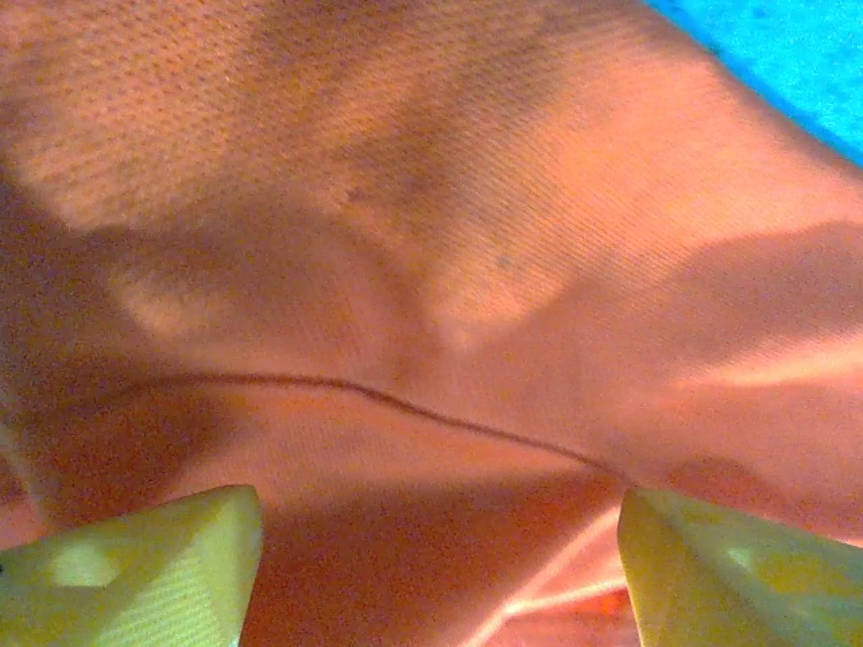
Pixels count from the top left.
where's the cloth at (441, 272) from the tool tip, lateral vertical and depth
Answer in cm.

0.0 cm to the right, 3.2 cm up and 3.6 cm forward in the hand's frame.

